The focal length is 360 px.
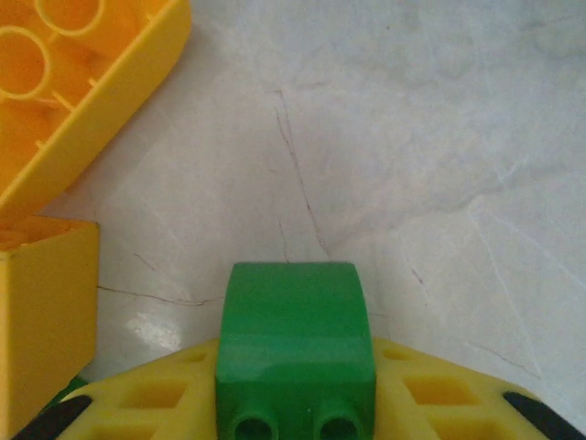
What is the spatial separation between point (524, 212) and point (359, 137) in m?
0.048

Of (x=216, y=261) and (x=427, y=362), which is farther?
(x=216, y=261)

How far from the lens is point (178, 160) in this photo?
0.298 ft

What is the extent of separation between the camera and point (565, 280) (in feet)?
0.316

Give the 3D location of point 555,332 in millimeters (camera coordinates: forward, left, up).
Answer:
(99, -74, -31)

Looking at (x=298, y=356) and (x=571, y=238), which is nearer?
(x=298, y=356)

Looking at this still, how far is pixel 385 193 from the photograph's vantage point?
92mm

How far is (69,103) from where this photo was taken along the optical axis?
6.9 centimetres

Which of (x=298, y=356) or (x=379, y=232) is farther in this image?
(x=379, y=232)

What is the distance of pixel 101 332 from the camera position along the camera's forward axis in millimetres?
98

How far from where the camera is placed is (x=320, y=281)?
84 millimetres

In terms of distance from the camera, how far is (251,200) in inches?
3.65

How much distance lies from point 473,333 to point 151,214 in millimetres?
93

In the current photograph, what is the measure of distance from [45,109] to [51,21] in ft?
0.055

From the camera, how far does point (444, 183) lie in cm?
9.2

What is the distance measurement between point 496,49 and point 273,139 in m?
0.058

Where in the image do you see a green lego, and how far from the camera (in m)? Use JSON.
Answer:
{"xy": [295, 321], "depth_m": 0.074}

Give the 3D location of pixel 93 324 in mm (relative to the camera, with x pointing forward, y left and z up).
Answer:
(96, 52, -28)
